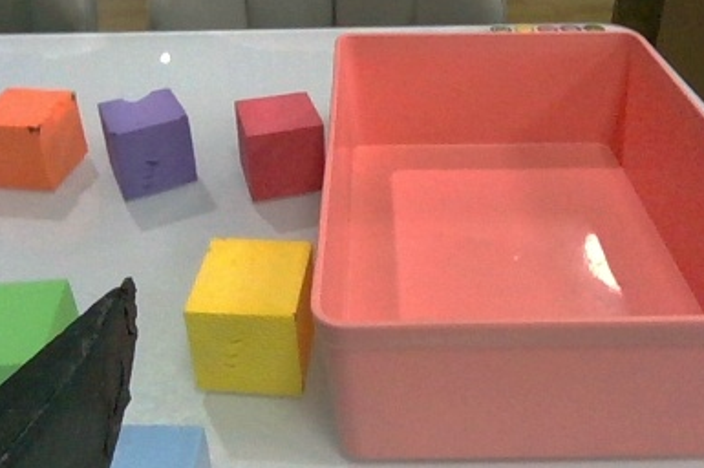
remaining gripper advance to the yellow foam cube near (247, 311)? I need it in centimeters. 20 cm
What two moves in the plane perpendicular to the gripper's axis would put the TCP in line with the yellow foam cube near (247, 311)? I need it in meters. 0.06 m to the left, 0.20 m down
